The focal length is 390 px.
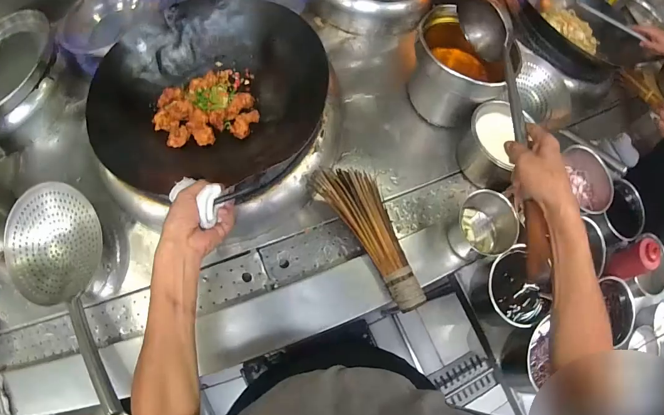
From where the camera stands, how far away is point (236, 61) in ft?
2.370

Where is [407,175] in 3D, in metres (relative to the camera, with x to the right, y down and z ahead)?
(0.158, -0.067, 0.807)

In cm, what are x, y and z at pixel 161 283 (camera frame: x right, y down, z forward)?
(-20.9, 9.5, 43.4)

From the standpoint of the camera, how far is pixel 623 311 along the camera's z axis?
63.3 centimetres

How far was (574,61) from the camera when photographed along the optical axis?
2.790 feet

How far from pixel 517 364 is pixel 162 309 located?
64.7 centimetres

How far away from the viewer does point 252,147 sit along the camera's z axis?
2.193 feet

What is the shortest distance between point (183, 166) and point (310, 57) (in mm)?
343

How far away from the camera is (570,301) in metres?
0.385

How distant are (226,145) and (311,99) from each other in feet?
0.615

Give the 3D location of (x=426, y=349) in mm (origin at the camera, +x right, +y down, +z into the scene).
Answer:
(337, 526, 1321)

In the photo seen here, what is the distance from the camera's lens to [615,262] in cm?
71.3

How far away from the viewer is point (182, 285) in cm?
44.4

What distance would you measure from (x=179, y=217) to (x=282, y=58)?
347mm

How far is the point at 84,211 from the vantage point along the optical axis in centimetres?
62.2

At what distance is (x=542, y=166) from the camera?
41.2 cm
